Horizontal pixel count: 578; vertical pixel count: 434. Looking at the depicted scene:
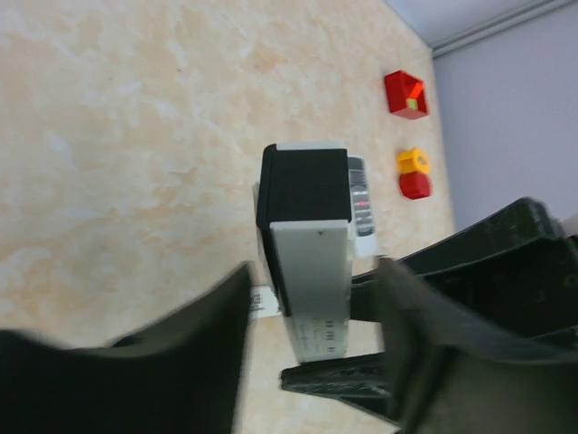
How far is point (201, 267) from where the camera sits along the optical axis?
0.329 metres

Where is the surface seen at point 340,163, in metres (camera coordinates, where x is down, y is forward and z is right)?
(-0.014, 0.104, 0.014)

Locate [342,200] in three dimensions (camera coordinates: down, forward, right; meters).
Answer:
(-0.004, 0.096, 0.013)

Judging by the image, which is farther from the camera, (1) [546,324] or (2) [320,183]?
(1) [546,324]

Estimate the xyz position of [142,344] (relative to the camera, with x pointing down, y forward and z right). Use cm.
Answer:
(2.6, 8.2, -3.0)

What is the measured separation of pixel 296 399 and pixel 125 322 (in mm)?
338

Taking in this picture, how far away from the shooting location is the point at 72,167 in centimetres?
26.7

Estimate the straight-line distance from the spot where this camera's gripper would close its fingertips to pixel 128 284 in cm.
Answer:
18.5

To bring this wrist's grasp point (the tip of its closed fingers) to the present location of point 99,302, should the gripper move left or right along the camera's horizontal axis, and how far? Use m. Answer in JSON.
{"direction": "left", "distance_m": 0.136}

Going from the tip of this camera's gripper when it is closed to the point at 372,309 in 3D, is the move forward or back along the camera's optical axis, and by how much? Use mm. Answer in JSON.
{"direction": "forward", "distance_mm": 39}

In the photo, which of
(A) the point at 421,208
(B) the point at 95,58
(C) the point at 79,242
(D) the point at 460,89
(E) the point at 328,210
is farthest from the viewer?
(D) the point at 460,89

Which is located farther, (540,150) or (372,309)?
(540,150)

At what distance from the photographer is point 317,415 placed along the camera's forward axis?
40.5 centimetres

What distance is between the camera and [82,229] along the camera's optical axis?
266 millimetres

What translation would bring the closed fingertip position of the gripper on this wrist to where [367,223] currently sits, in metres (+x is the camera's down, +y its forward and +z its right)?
(-0.011, 0.353, 0.090)

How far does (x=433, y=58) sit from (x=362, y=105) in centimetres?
47.4

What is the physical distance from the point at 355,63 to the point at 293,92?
17.8cm

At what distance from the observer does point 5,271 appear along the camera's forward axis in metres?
0.233

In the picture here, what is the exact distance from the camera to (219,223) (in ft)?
1.145

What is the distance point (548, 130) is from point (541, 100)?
66 millimetres

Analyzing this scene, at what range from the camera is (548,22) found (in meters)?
0.758

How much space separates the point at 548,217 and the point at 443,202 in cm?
65.3

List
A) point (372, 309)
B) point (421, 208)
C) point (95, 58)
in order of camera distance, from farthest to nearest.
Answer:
1. point (421, 208)
2. point (95, 58)
3. point (372, 309)

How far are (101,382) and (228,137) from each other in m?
0.324

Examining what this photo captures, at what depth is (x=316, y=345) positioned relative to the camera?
15.6 cm

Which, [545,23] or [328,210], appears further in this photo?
[545,23]

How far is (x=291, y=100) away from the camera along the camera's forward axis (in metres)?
0.451
